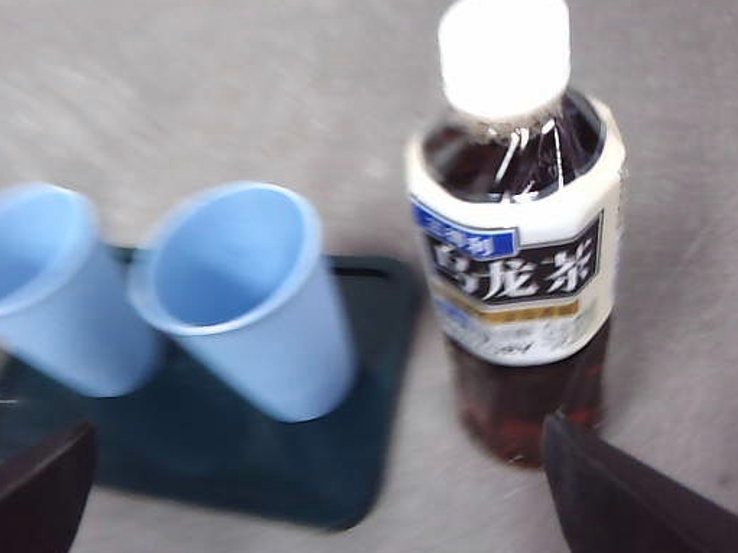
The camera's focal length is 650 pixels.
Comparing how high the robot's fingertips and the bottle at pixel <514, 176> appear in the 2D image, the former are lower.
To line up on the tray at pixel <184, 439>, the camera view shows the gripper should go down.
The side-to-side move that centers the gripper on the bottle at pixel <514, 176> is 5.0 cm right.
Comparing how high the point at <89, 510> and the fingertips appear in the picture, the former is lower.
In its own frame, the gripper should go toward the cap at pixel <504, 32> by 4.3 cm right and 7.1 cm up.
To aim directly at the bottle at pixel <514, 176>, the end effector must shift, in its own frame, up.
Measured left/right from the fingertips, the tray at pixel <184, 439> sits 7.5 cm left.
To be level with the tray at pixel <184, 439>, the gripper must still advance 19.8 cm.
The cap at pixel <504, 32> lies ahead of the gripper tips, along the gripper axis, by 6.3 cm.
